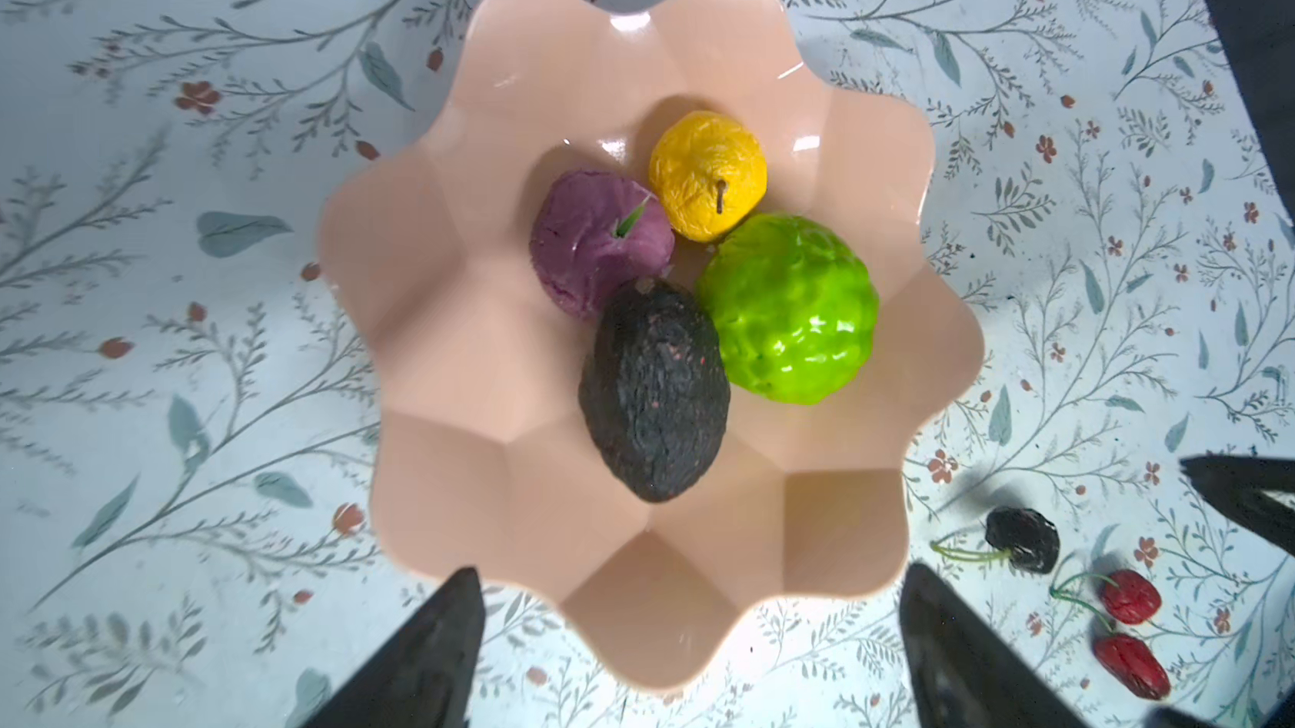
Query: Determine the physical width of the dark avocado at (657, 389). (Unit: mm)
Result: 56 millimetres
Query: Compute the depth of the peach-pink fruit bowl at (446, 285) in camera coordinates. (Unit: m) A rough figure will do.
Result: 0.20 metres
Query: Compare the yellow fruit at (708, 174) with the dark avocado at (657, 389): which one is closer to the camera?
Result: the dark avocado
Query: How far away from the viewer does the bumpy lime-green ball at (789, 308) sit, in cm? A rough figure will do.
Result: 19 centimetres
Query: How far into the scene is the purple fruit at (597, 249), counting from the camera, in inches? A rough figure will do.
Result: 8 inches
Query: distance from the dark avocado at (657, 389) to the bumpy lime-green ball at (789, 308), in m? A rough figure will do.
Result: 0.06 metres
